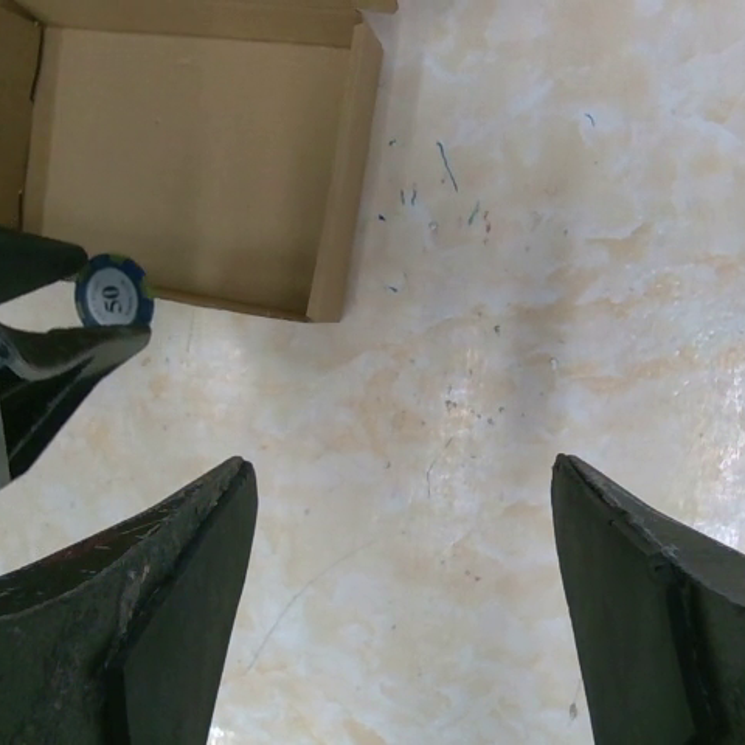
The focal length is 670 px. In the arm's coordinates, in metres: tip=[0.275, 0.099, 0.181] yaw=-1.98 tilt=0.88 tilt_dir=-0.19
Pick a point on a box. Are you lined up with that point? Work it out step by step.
Box: at (176, 112)
Going straight down, the gripper lands at: (501, 417)
Error right in the picture ≈ -0.167 m
Error up in the picture ≈ 0.153 m
Picture right, in the arm's axes = (cos(yaw), sin(yaw)) = (cos(-1.98), sin(-1.98)) = (-0.398, -0.917)
Picture up, in the arm's axes = (-sin(yaw), cos(yaw)) = (0.917, -0.398)
Move = error right * picture right + error up * picture up = -0.167 * (-0.398, -0.917) + 0.153 * (0.917, -0.398) = (0.207, 0.092) m
New position = tip + move = (0.275, 0.099) + (0.207, 0.092) = (0.482, 0.191) m
Distance to move = sqrt(0.207^2 + 0.092^2) = 0.227 m
Lined up (within 0.02 m)? 0.227 >= 0.02, so no
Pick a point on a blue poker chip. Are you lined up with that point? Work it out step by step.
Blue poker chip: at (112, 291)
Going straight down, the gripper lands at: (501, 417)
Error right in the picture ≈ -0.157 m
Error up in the picture ≈ 0.055 m
Picture right, in the arm's axes = (cos(yaw), sin(yaw)) = (cos(-1.98), sin(-1.98)) = (-0.398, -0.917)
Picture up, in the arm's axes = (-sin(yaw), cos(yaw)) = (0.917, -0.398)
Move = error right * picture right + error up * picture up = -0.157 * (-0.398, -0.917) + 0.055 * (0.917, -0.398) = (0.113, 0.122) m
New position = tip + move = (0.275, 0.099) + (0.113, 0.122) = (0.388, 0.221) m
Distance to move = sqrt(0.113^2 + 0.122^2) = 0.166 m
Lined up (within 0.02 m)? 0.166 >= 0.02, so no
